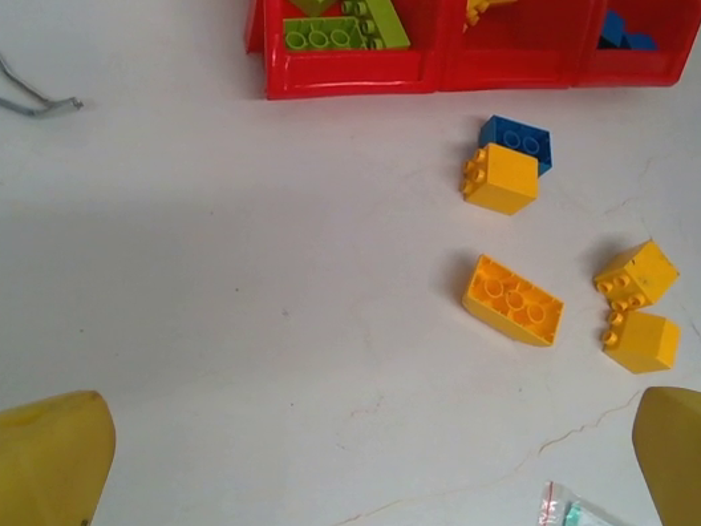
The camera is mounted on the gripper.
> how far is the square orange-yellow brick @ (x=499, y=177) off the gripper centerline, left or right?
8.7cm to the right
> Do I correct left or right to get aligned with the blue brick @ (x=523, y=137)?
right
> Is the square orange-yellow brick @ (x=499, y=177) still farther away than 40cm along the line the tool tip is pointing? (yes/no)
no
